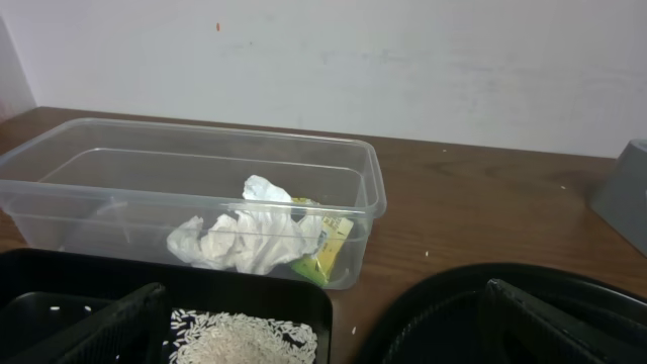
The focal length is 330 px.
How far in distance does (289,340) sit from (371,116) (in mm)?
432

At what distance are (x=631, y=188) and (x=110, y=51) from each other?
2.637 ft

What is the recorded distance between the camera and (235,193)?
1.280ft

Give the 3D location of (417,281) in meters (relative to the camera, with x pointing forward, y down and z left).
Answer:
(0.322, 0.097, -0.090)

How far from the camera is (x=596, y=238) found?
1.319 ft

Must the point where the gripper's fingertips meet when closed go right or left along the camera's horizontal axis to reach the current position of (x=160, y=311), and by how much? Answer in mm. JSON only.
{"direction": "left", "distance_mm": 45}

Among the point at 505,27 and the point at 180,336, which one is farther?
the point at 505,27

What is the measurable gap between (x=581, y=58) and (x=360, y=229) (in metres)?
0.526

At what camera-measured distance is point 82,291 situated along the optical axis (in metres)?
0.271

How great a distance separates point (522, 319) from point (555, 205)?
471 millimetres

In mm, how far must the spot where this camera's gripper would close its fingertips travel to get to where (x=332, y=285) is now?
214

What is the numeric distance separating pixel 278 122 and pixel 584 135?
0.560 meters

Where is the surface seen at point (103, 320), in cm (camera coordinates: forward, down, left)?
(6.9, 2.9, 4.7)

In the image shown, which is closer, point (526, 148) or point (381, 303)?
point (381, 303)

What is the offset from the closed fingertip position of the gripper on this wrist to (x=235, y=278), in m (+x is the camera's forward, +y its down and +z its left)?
(0.160, 0.041, 0.070)

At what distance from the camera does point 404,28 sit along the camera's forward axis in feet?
1.695

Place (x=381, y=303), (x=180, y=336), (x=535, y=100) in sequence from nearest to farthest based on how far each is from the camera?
1. (x=180, y=336)
2. (x=381, y=303)
3. (x=535, y=100)

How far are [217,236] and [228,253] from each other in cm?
2.1

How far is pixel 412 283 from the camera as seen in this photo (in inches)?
12.57

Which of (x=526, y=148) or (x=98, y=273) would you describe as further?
(x=526, y=148)

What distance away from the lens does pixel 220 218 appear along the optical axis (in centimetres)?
26.0

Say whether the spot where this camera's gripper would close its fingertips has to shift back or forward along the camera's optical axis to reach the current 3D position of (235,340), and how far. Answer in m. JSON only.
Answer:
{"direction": "forward", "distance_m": 0.154}

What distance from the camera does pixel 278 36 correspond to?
0.535m

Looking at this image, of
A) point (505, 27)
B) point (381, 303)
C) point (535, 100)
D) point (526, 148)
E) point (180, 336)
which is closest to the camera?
point (180, 336)

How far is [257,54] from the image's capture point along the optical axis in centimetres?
55.0

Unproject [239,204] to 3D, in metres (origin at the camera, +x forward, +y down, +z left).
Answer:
(0.246, 0.016, 0.065)

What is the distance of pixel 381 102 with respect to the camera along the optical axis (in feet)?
1.904
